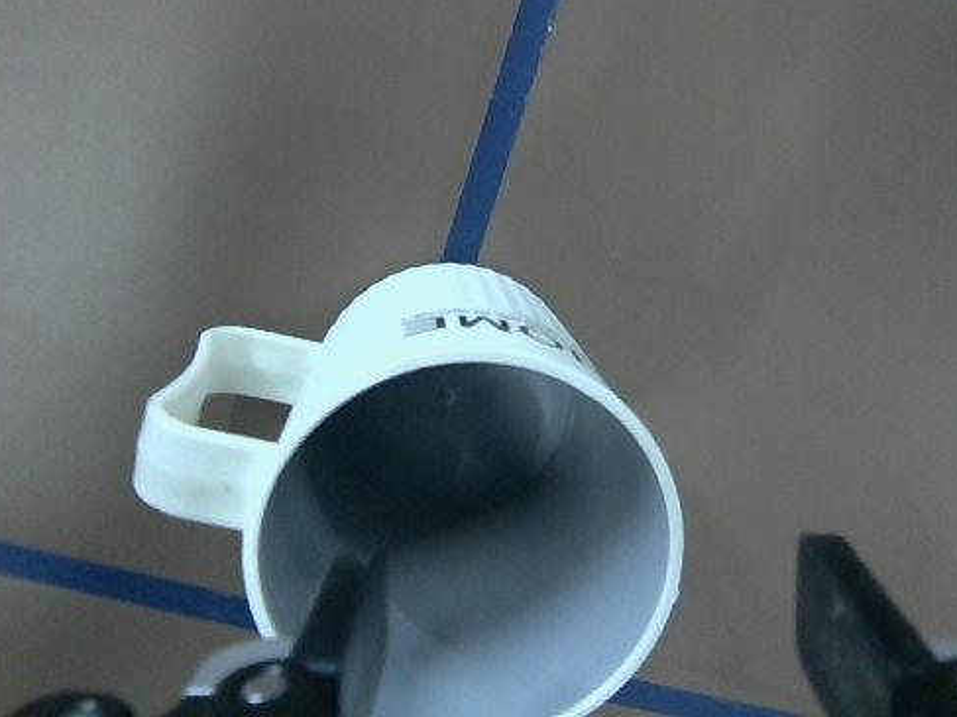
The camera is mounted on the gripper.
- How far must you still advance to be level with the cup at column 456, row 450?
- 11.4 centimeters
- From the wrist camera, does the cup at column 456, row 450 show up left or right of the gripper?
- Left
